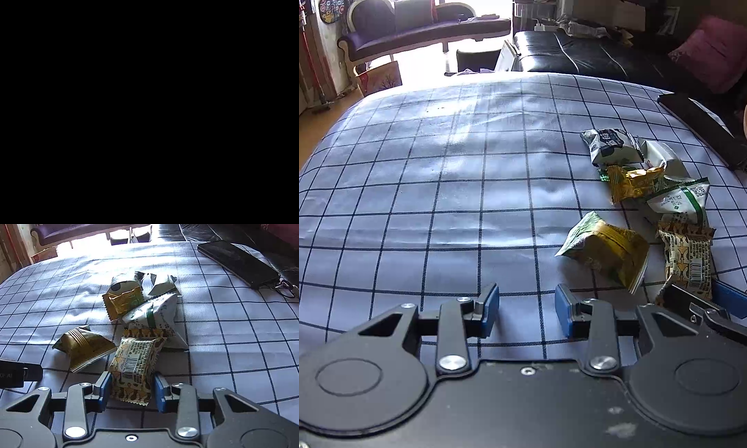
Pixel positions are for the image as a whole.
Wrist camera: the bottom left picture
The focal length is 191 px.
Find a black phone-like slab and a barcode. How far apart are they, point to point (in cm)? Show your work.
Black phone-like slab: at (237, 262), depth ≈ 26.8 cm
Barcode: at (134, 366), depth ≈ 12.7 cm
Difference across the image ≈ 22.2 cm
Depth difference = 26.8 - 12.7 = 14.1 cm
Total distance = sqrt(difference across the image^2 + depth difference^2) = sqrt(22.2^2 + 14.1^2) = 26.3 cm
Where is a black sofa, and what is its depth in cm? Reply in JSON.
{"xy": [207, 232], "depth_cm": 118.9}
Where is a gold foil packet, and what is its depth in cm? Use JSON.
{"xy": [122, 299], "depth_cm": 20.6}
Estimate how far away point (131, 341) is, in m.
0.143
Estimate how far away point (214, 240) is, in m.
1.036
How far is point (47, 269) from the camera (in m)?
0.386
